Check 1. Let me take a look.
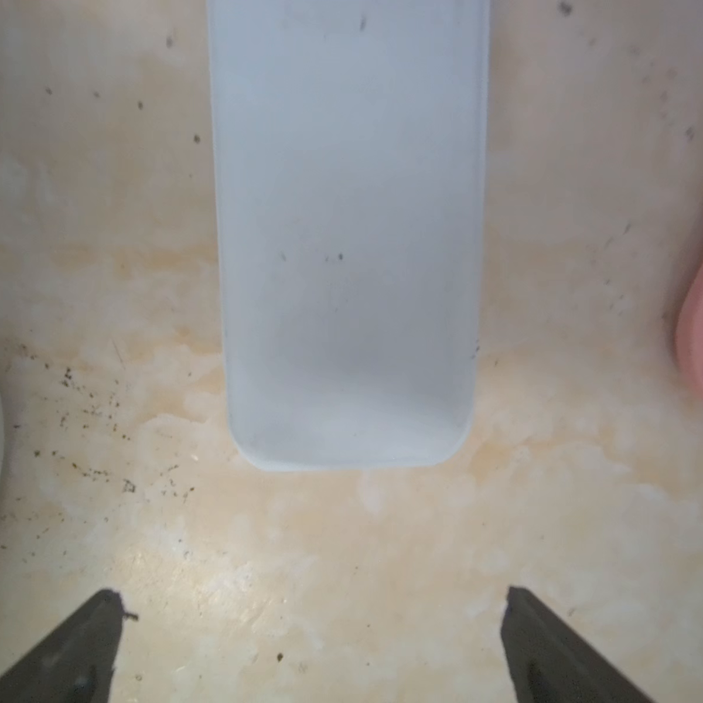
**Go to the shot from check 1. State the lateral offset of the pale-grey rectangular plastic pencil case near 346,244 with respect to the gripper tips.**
0.4 inches right.

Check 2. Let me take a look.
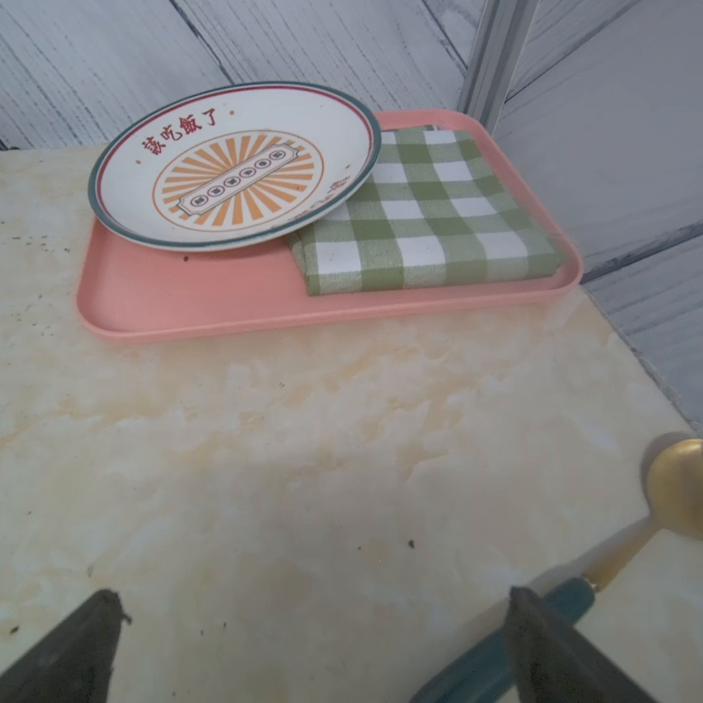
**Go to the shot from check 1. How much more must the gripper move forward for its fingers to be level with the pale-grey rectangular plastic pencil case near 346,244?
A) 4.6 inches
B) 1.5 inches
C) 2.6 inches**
C

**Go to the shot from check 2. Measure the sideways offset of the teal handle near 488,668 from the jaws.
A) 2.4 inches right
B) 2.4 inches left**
A

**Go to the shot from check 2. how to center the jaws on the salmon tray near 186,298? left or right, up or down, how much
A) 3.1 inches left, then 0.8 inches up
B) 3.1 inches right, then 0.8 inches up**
A

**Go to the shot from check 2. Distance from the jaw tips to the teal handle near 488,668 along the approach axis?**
0.7 inches.

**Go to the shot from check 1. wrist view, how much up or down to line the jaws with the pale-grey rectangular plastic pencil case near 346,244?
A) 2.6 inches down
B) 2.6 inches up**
B

